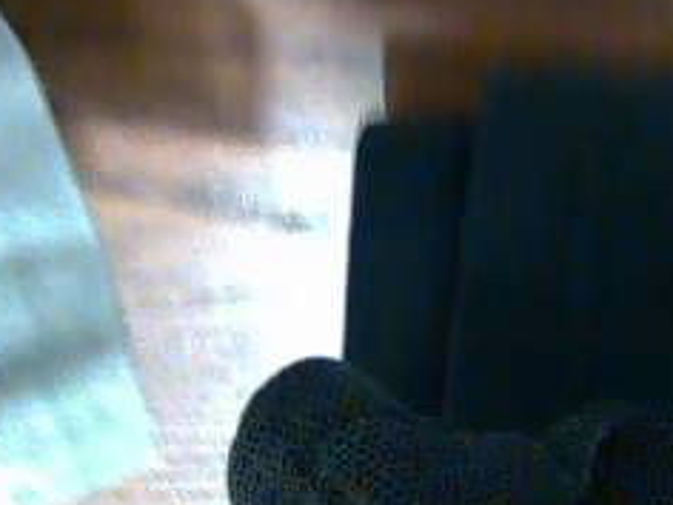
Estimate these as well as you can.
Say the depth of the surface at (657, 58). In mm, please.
147 millimetres
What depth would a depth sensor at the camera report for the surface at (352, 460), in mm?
96 millimetres
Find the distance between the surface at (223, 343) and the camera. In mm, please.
181 millimetres
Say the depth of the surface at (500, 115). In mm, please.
153 millimetres
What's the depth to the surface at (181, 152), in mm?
167 millimetres
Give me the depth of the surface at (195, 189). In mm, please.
169 millimetres
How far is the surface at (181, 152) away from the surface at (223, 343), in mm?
38 millimetres
